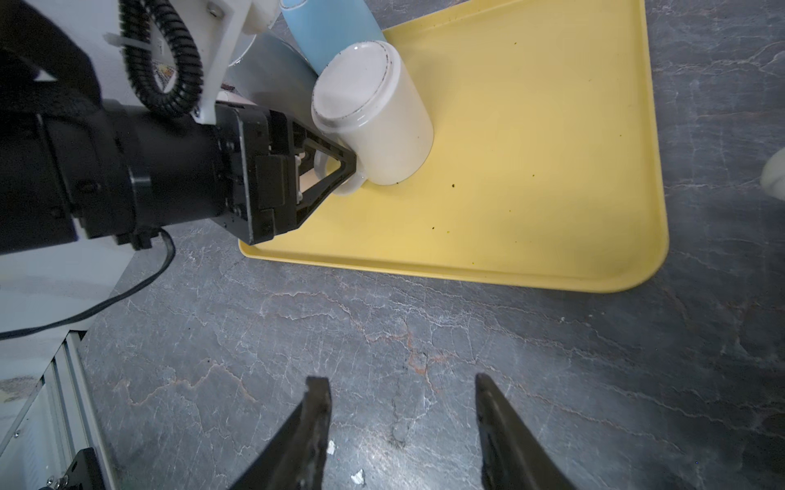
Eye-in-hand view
### Right or left — which way should the gripper go to back away from the smooth yellow tray at pixel (532, 201)?
left

### Image question: is the blue mug at pixel (328, 24) up or down from the smooth yellow tray at pixel (532, 201)?
up

### Which way — left or right — should the gripper slide to line up with the blue mug at pixel (328, 24)?
left

### Moving the gripper 300 mm ahead, are its fingertips carried past the smooth yellow tray at pixel (532, 201)? Answer yes or no.
Yes.

